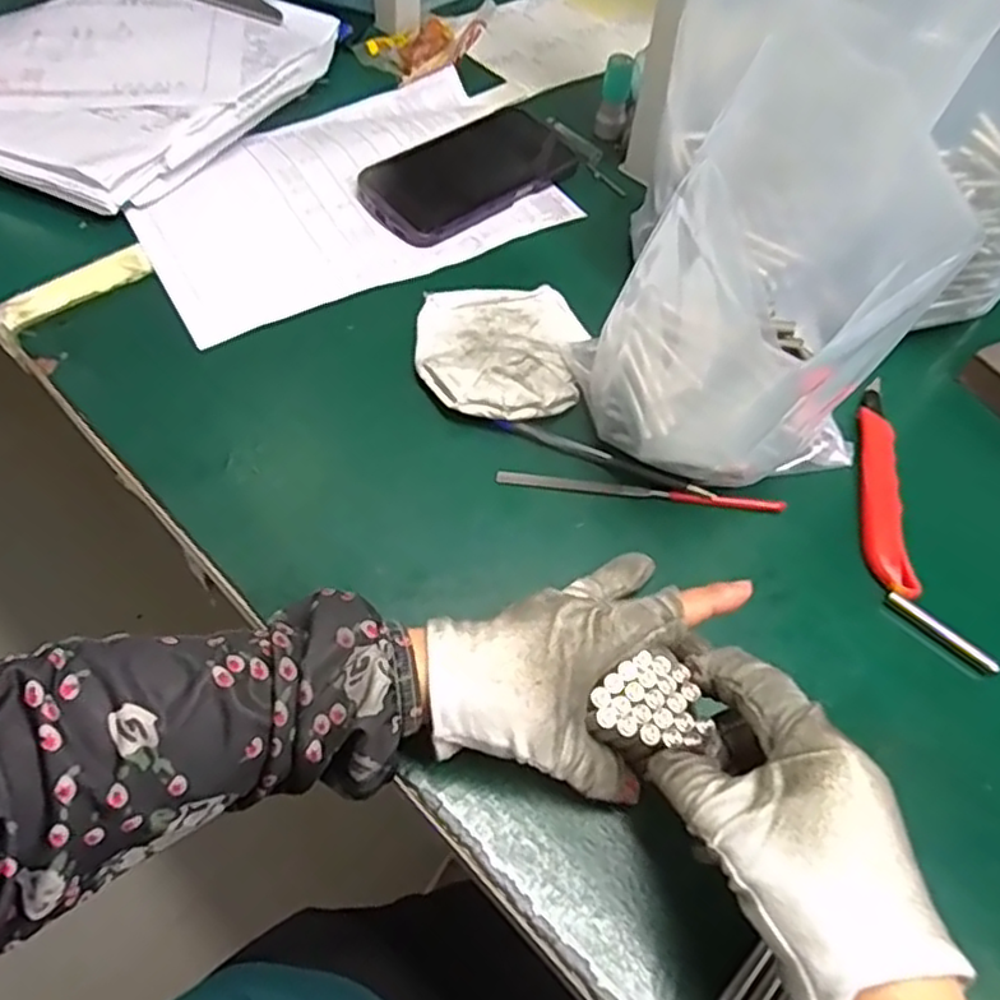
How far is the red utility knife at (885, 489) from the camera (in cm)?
45.0
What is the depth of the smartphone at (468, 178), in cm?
58.1
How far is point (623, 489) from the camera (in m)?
0.431
